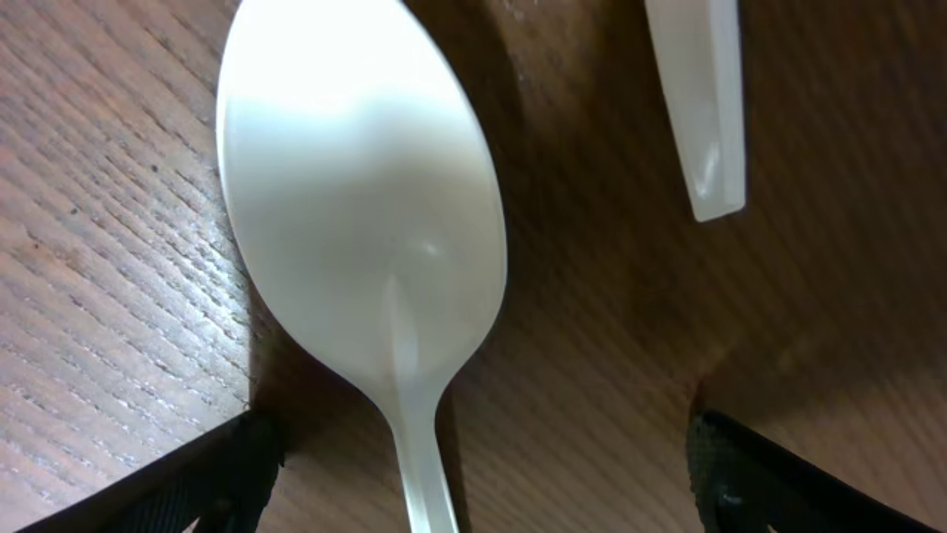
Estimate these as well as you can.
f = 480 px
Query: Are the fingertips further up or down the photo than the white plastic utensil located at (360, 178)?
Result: Down
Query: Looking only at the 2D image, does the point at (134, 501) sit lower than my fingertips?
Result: Yes
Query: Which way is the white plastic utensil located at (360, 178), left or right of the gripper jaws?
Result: Left
